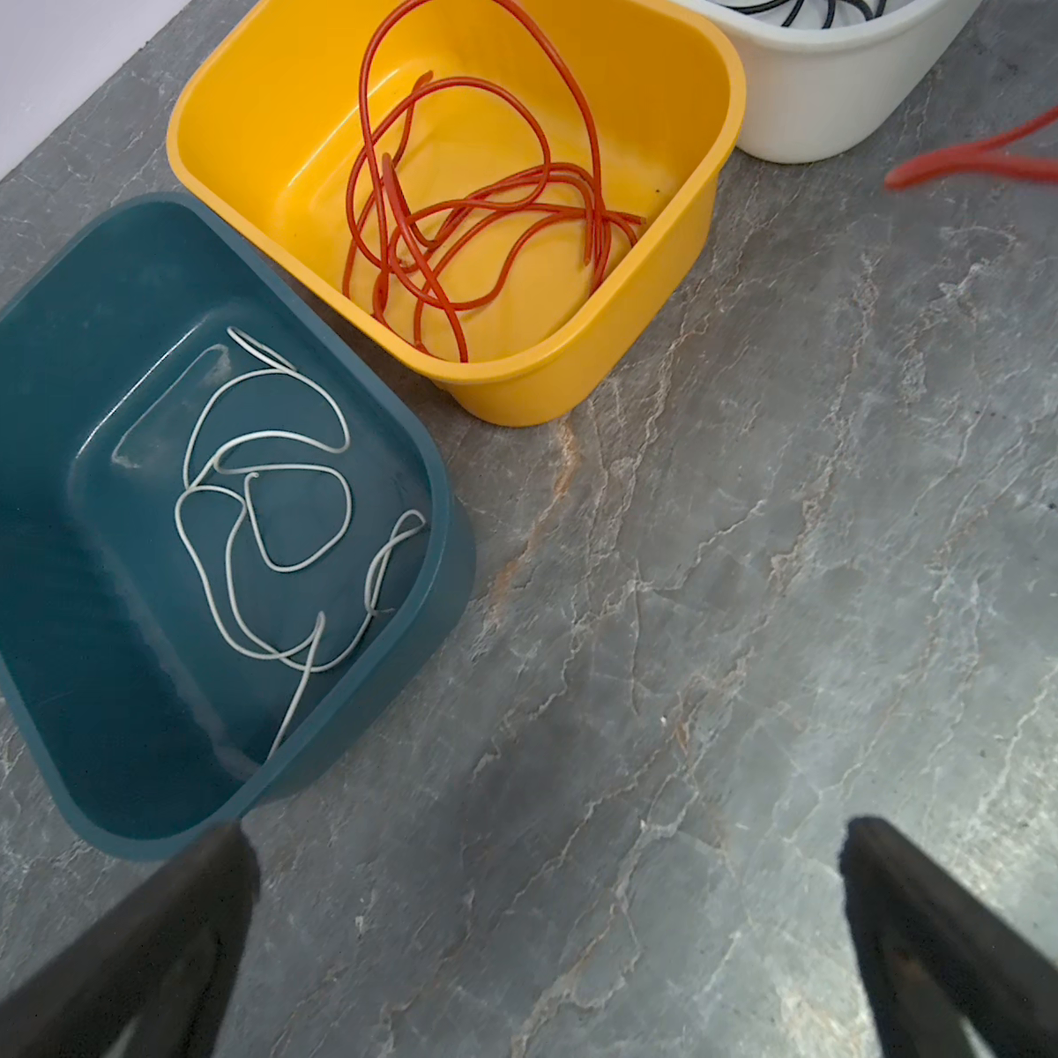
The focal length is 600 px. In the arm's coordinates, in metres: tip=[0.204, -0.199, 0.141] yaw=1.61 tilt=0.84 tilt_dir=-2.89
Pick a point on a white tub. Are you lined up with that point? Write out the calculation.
White tub: at (833, 78)
Spot straight below the gripper: (614, 803)
Gap right in the image ≈ 0.100 m
Gap up in the image ≈ 0.233 m
Image right, in the arm's axes = (cos(yaw), sin(yaw)) = (cos(1.61), sin(1.61)) = (-0.039, 0.999)
Image up, in the arm's axes = (-sin(yaw), cos(yaw)) = (-0.999, -0.039)
Move = gap right × image right + gap up × image up = 0.100 × (-0.039, 0.999) + 0.233 × (-0.999, -0.039) = (-0.237, 0.091) m
Goal = tip + move = (0.204, -0.199) + (-0.237, 0.091) = (-0.033, -0.108) m
Length of the move = √((-0.237)² + 0.091²) = 0.254 m
Lined up (within 0.02 m)? 0.254 ≥ 0.02, so no
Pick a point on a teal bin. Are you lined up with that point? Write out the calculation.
Teal bin: at (63, 409)
Spot straight below the gripper: (614, 803)
Gap right in the image ≈ -0.263 m
Gap up in the image ≈ 0.168 m
Image right, in the arm's axes = (cos(yaw), sin(yaw)) = (cos(1.61), sin(1.61)) = (-0.039, 0.999)
Image up, in the arm's axes = (-sin(yaw), cos(yaw)) = (-0.999, -0.039)
Move = gap right × image right + gap up × image up = -0.263 × (-0.039, 0.999) + 0.168 × (-0.999, -0.039) = (-0.158, -0.269) m
Goal = tip + move = (0.204, -0.199) + (-0.158, -0.269) = (0.046, -0.468) m
Length of the move = √((-0.158)² + (-0.269)²) = 0.312 m
Lined up (within 0.02 m)? 0.312 ≥ 0.02, so no
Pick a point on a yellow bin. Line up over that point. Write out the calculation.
Yellow bin: at (263, 141)
Spot straight below the gripper: (614, 803)
Gap right in the image ≈ -0.162 m
Gap up in the image ≈ 0.299 m
Image right, in the arm's axes = (cos(yaw), sin(yaw)) = (cos(1.61), sin(1.61)) = (-0.039, 0.999)
Image up, in the arm's axes = (-sin(yaw), cos(yaw)) = (-0.999, -0.039)
Move = gap right × image right + gap up × image up = -0.162 × (-0.039, 0.999) + 0.299 × (-0.999, -0.039) = (-0.292, -0.173) m
Goal = tip + move = (0.204, -0.199) + (-0.292, -0.173) = (-0.088, -0.372) m
Length of the move = √((-0.292)² + (-0.173)²) = 0.339 m
Lined up before the move (within 0.02 m)? 0.339 ≥ 0.02, so no
